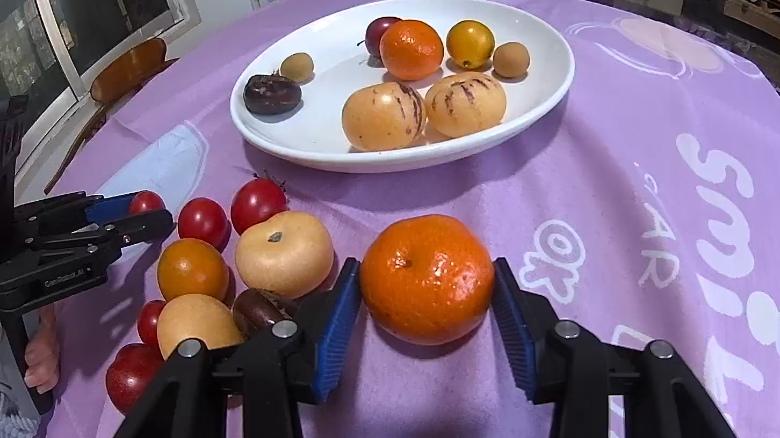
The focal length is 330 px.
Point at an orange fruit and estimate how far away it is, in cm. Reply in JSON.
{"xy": [425, 278], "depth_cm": 9.9}
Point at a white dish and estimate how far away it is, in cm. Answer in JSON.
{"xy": [309, 135], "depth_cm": 20.6}
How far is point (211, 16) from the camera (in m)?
1.06
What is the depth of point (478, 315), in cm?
10.4
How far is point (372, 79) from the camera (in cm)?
25.2
